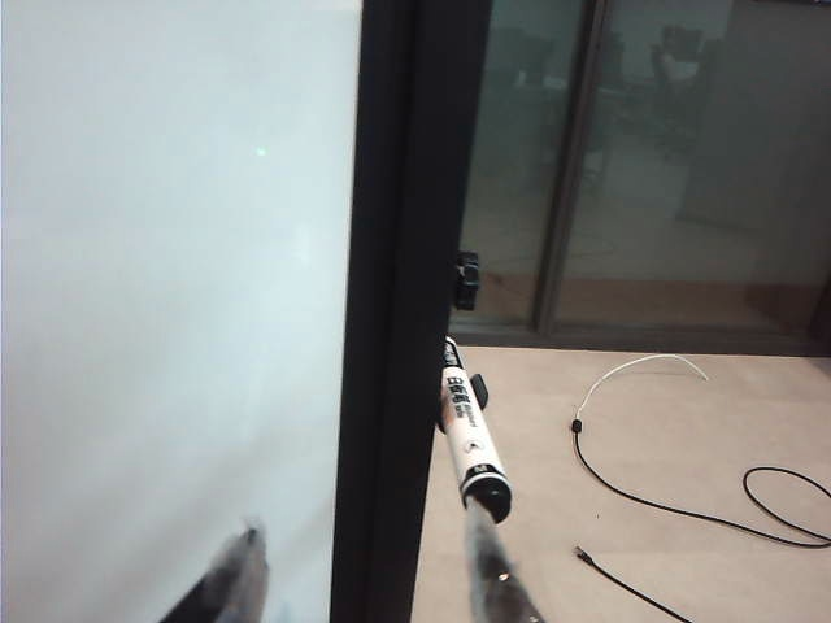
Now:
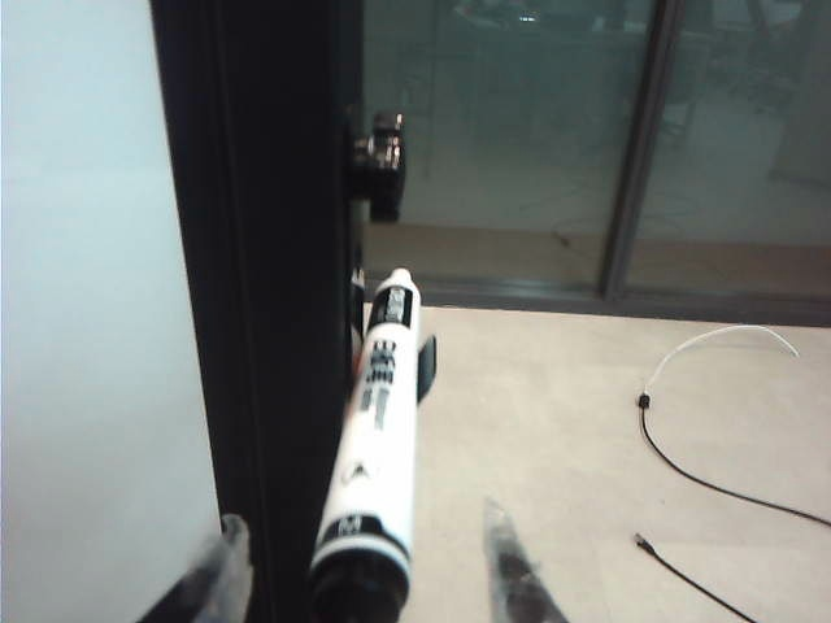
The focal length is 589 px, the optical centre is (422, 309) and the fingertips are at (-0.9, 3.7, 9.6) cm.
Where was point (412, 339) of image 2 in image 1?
[465, 375]
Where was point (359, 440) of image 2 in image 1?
[465, 432]
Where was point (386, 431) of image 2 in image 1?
[478, 426]
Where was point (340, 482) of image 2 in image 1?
[464, 452]
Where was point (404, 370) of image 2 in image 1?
[470, 393]
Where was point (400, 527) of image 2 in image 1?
[502, 470]
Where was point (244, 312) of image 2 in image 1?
[388, 362]
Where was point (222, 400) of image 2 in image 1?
[356, 418]
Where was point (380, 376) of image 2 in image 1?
[460, 398]
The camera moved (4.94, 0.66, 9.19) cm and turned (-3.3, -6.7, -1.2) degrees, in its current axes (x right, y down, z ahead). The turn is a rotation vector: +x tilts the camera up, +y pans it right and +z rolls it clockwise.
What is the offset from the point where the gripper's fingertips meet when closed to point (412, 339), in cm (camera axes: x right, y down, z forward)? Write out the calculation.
In image 1: (465, 375)
Lens distortion: small
Corrected for the turn = (465, 375) rotated by (3.3, 6.7, 1.2) degrees = (534, 343)
Parallax in x = 534 - 412 = 122 px
Pixels from centre = 534 - 422 = 112 px
Depth = (focal length * move right - pixels from centre * move ahead) / parallax = (589 * 4.94 - 112 * 9.19) / 122 = (2909.66 - 1029.28) / 122 = 1880.38 / 122 = 15.4 cm
Right of the camera = (x - centre x) * depth / focal length = (412 - 422) * 15.4 / 589 = -0.3 cm
Down from the camera = (y - centre y) * depth / focal length = (339 - 309) * 15.4 / 589 = 0.8 cm
Offset = (right, down, depth) - fingertips = (-0.3, 0.8, 15.4) - (-0.9, 3.7, 9.6) = (0.6, -2.9, 5.8) cm
Between the fingers? no
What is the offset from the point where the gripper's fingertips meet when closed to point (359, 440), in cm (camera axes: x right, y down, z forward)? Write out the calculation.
In image 1: (465, 432)
Lens distortion: small
Corrected for the turn = (465, 432) rotated by (3.3, 6.7, 1.2) degrees = (532, 400)
Parallax in x = 532 - 359 = 173 px
Pixels from centre = 532 - 422 = 110 px
Depth = (focal length * move right - pixels from centre * move ahead) / parallax = (589 * 4.94 - 110 * 9.19) / 173 = (2909.66 - 1010.9) / 173 = 1898.76 / 173 = 11.0 cm
Right of the camera = (x - centre x) * depth / focal length = (359 - 422) * 11.0 / 589 = -1.2 cm
Down from the camera = (y - centre y) * depth / focal length = (440 - 309) * 11.0 / 589 = 2.4 cm
Offset = (right, down, depth) - fingertips = (-1.2, 2.4, 11.0) - (-0.9, 3.7, 9.6) = (-0.3, -1.3, 1.4) cm
Between the fingers? no
